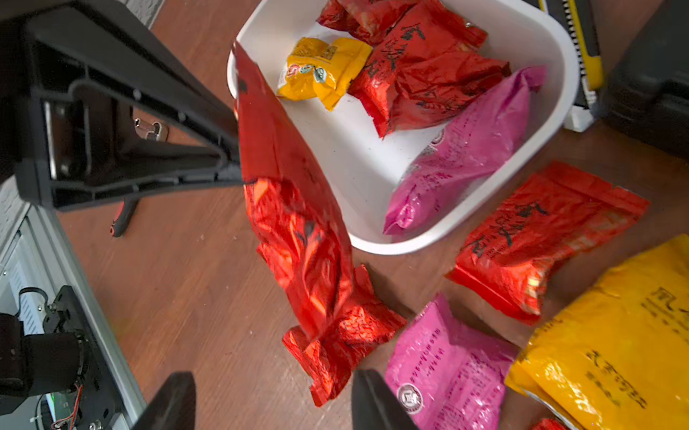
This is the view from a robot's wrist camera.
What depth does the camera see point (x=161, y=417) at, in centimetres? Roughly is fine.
About 7 centimetres.
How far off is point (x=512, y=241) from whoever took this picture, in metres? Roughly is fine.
About 0.24 metres.
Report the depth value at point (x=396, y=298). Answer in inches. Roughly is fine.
About 11 inches.
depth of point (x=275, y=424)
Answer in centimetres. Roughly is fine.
About 31 centimetres.
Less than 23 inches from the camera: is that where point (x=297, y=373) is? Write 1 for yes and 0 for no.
1
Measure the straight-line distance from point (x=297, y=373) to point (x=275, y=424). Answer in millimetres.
About 44 millimetres.
